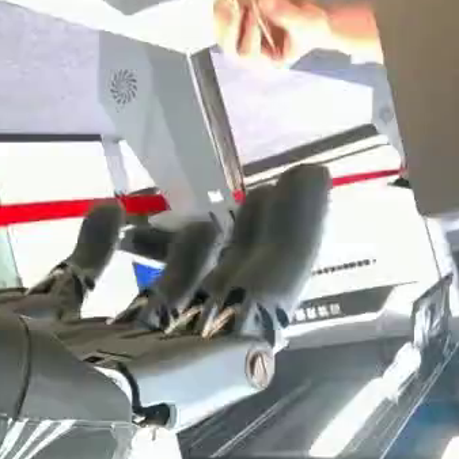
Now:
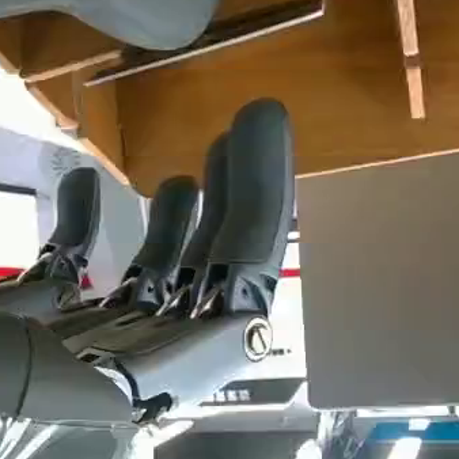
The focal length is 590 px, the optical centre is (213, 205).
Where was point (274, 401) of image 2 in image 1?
[366, 311]
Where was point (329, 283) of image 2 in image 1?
[422, 83]
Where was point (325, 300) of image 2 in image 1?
[420, 102]
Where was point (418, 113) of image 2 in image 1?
out of view
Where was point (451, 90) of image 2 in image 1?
out of view
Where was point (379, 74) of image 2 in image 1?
out of view
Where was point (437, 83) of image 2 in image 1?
out of view
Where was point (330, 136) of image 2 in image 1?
out of view
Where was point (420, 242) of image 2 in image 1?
out of view
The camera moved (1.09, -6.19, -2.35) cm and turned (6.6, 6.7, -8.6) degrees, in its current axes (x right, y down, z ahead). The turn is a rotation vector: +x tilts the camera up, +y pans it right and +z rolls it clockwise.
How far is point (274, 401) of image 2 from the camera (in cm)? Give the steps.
Match in image 1: (366, 311)
Lens distortion: small
Corrected for the turn = (366, 311) rotated by (-6.6, -6.7, 8.6) degrees = (275, 397)
Shift in y = 397 − 401 = -4 px, too small to triangulate
Depth ≈ 647.5 cm
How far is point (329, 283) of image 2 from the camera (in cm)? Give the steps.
Match in image 1: (422, 83)
Lens distortion: small
Corrected for the turn = (422, 83) rotated by (-6.6, -6.7, 8.6) degrees = (355, 181)
Shift in y = 181 − 283 = -102 px
Pixels from centre = 181 − 205 = -24 px
Depth = (focal length × move down − pixels from centre × move ahead) / shift = (590 × (-6.19) − (-24) × (-2.35)) / (-102) = (-3652.1 − 56.4) / (-102) = -3708.5 / (-102) = 36.4 cm
